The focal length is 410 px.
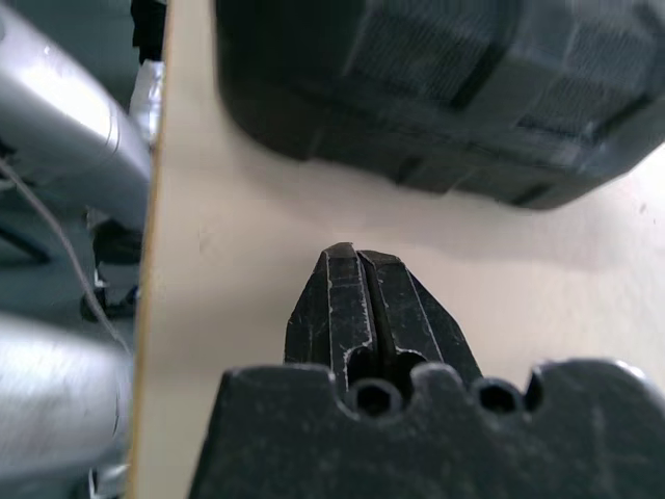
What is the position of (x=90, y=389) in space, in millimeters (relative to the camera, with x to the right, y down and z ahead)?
(-150, 90, 256)

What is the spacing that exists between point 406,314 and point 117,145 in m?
0.356

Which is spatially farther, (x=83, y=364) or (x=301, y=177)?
(x=83, y=364)

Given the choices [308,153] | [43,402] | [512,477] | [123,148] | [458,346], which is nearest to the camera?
[512,477]

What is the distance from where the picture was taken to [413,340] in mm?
65

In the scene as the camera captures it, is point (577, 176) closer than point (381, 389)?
No

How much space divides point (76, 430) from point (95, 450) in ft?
0.083

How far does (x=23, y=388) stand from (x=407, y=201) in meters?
0.233

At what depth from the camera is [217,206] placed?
108mm

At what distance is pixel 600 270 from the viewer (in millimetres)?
142

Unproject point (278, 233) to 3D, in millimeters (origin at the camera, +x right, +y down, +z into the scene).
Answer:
(-14, -4, 116)

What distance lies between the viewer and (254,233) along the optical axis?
0.113 m

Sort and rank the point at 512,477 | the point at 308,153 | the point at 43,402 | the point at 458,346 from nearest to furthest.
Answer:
the point at 512,477, the point at 458,346, the point at 308,153, the point at 43,402

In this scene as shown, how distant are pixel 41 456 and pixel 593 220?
0.307 meters

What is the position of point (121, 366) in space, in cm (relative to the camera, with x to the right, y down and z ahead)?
(-14.4, 8.4, 28.4)

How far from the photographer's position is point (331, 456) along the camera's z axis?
0.048 m

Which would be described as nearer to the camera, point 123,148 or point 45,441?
point 45,441

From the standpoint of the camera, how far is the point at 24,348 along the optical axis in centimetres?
23.4

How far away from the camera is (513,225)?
0.462 ft

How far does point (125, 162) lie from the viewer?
0.369 m

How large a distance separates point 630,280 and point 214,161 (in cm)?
14.5

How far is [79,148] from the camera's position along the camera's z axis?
0.327 metres

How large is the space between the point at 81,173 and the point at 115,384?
0.186 m
